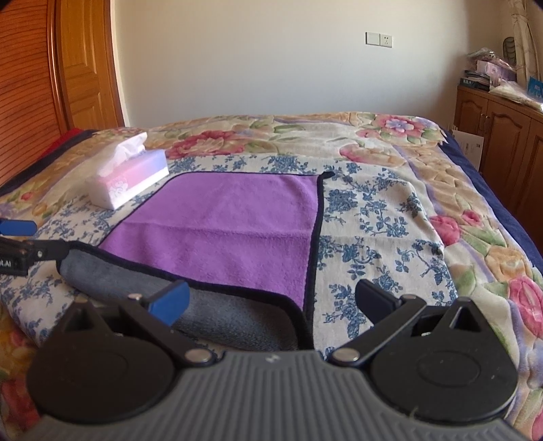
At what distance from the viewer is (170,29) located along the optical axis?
1.22 meters

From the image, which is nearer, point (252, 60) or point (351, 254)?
point (351, 254)

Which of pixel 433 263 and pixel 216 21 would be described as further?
pixel 216 21

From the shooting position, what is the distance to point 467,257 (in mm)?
260

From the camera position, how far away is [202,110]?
61.27 inches

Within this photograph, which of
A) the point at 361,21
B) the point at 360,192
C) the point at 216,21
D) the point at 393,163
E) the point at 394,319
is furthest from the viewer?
the point at 216,21

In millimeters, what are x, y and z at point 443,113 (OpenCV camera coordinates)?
(1105, -707, 1240)

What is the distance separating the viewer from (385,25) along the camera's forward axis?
3.364ft

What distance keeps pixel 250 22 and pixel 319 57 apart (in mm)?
481

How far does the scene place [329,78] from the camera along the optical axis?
130.8 centimetres

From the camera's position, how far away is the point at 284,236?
269 millimetres

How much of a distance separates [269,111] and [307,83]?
11.86 inches

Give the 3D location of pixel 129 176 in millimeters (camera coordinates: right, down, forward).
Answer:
(-243, -78, 372)

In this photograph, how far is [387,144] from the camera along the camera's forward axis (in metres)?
0.62

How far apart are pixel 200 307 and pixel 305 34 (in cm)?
155.2

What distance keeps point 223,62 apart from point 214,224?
1473 millimetres

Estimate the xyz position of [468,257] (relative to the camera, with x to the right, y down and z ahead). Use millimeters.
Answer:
(262, 47, 260)

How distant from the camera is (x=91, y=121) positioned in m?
1.30

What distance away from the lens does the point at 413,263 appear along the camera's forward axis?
23.4 centimetres

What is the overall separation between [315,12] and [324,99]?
0.58m

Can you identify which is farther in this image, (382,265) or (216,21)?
(216,21)

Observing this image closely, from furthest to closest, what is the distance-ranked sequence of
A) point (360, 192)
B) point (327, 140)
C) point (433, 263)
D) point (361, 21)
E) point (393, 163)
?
point (361, 21) → point (327, 140) → point (393, 163) → point (360, 192) → point (433, 263)

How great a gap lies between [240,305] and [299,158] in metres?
0.35
